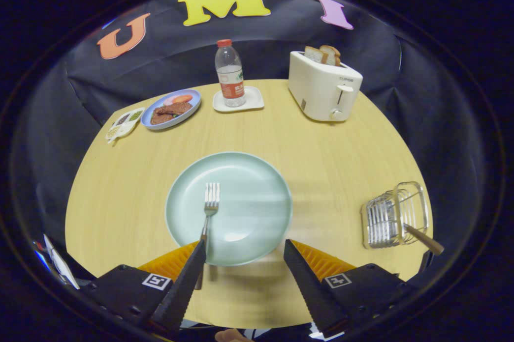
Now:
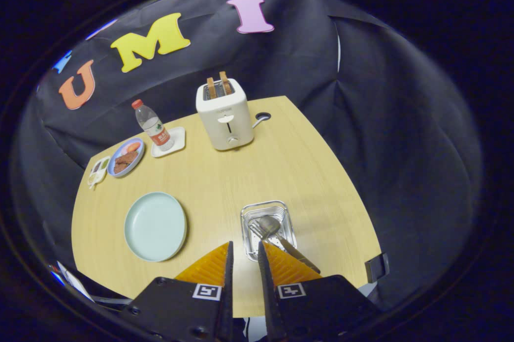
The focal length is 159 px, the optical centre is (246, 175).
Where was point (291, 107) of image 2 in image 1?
[366, 100]
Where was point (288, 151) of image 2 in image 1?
[375, 139]
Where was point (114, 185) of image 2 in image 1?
[149, 141]
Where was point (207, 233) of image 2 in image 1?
[310, 212]
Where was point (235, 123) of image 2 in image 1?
[348, 96]
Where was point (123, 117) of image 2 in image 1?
[168, 70]
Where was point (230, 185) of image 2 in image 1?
[332, 159]
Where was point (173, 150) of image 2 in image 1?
[246, 107]
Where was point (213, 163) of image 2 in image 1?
[307, 131]
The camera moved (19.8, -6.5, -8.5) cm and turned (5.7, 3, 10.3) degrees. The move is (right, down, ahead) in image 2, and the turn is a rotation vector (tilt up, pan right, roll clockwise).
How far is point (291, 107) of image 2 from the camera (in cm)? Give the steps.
In image 1: (366, 100)
Lens distortion: too large to triangulate
Depth ≈ 55.9 cm
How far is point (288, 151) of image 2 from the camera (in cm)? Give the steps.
In image 1: (375, 139)
Lens distortion: too large to triangulate
Depth ≈ 42.8 cm
